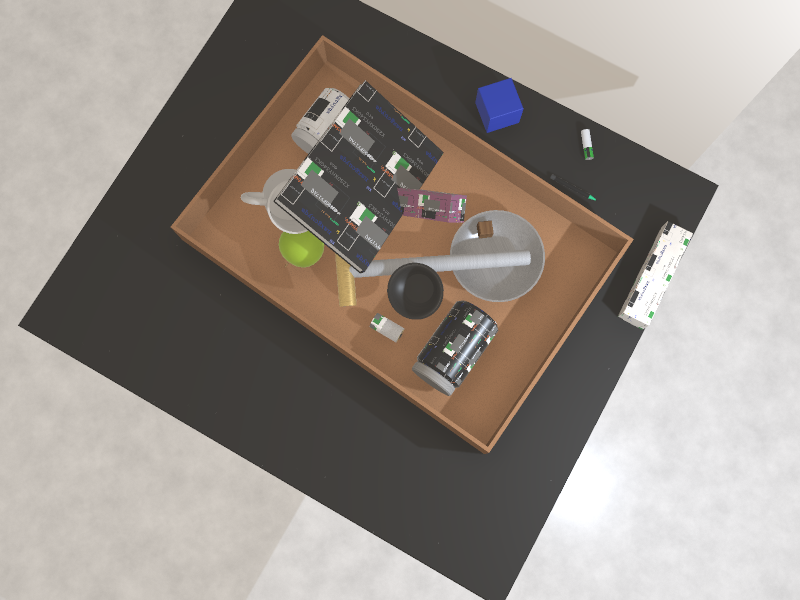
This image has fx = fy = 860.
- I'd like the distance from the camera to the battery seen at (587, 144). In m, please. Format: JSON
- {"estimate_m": 1.43}
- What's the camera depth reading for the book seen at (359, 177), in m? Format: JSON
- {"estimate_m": 1.30}
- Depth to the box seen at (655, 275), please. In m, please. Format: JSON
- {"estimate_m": 1.36}
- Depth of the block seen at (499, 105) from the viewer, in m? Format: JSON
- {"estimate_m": 1.40}
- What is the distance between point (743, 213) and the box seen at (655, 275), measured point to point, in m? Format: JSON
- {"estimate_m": 0.84}
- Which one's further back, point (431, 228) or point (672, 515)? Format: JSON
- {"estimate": "point (672, 515)"}
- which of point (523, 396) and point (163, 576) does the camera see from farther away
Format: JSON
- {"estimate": "point (163, 576)"}
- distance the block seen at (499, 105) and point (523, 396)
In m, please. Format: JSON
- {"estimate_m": 0.48}
